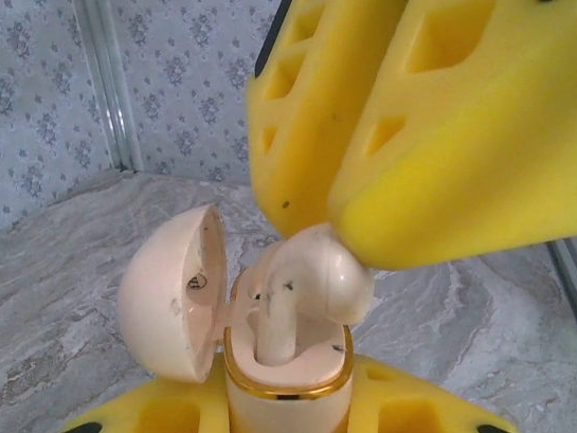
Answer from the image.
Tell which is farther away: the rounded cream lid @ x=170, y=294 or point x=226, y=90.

Point x=226, y=90.

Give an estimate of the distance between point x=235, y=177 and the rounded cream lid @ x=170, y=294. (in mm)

725 millimetres.

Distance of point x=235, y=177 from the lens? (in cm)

77.9 centimetres.

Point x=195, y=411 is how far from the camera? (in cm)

6.9 centimetres.

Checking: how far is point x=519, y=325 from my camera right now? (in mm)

408 millimetres.

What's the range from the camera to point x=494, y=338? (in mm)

394 millimetres.

